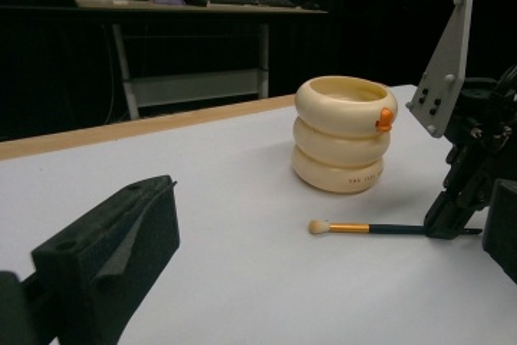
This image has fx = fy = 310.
Q: is the cream ribbed holder at column 346, row 105 over 22 cm wide
(yes/no)
A: no
Q: How far are the small orange knob at column 387, row 117 and the cream ribbed holder at column 346, row 105 from each other in centimeters? Number only.
A: 3.8
Q: Tell me how far into the scene the small orange knob at column 387, row 117 sits, measured from the camera. (Unit: centimeters) Number only.
A: 28.1
